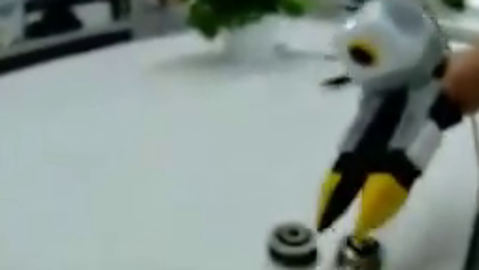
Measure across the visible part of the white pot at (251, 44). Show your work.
True span ≈ 12.9 cm
Opposite edges: (225, 39), (276, 39)
Span in the image = 276 - 225 = 51 px
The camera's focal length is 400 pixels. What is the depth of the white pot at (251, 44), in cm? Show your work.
Depth = focal length × true span / span in the image = 400 × 12.9 / 51 = 101.2 cm
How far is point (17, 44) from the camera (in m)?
2.039
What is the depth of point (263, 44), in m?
0.959
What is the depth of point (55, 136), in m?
0.582
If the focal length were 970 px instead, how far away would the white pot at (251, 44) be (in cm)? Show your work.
Depth = focal length × true span / span in the image = 970 × 12.9 / 51 = 245.4 cm
